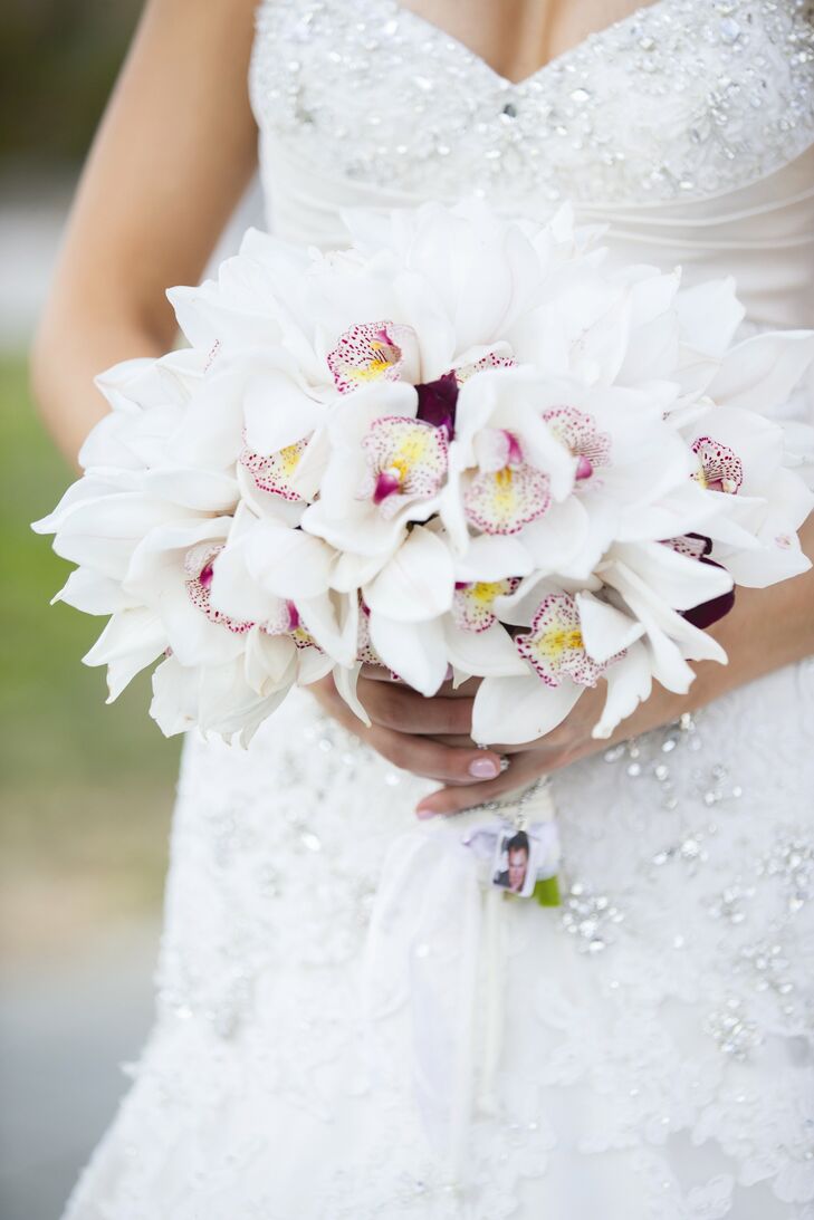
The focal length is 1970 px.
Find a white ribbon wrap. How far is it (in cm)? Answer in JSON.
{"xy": [448, 959], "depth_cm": 96.3}
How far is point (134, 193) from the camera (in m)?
1.141
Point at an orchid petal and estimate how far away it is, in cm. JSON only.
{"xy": [520, 709], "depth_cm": 78.5}
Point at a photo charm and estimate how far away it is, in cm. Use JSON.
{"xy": [517, 862], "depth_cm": 93.0}
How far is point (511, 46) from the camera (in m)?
1.034
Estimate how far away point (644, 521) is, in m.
0.743
